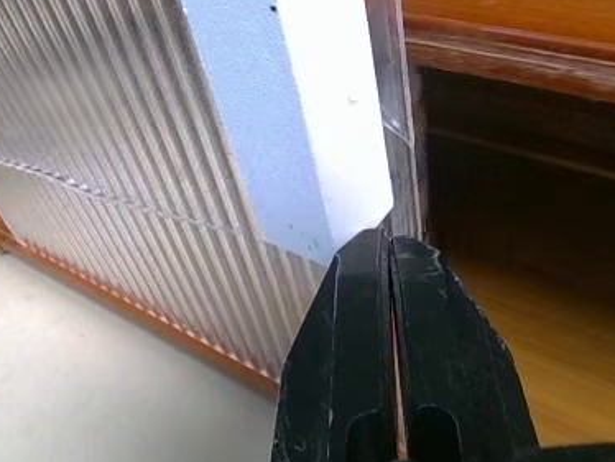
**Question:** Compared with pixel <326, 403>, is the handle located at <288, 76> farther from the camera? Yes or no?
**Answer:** Yes

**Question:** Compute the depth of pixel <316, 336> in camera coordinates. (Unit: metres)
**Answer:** About 0.087m

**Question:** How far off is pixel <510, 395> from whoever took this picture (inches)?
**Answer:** About 3.0in

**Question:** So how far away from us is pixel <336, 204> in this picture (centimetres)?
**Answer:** About 11.8cm

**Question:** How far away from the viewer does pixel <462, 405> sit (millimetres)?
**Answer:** About 72mm

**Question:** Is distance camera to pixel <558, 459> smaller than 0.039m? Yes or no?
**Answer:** No

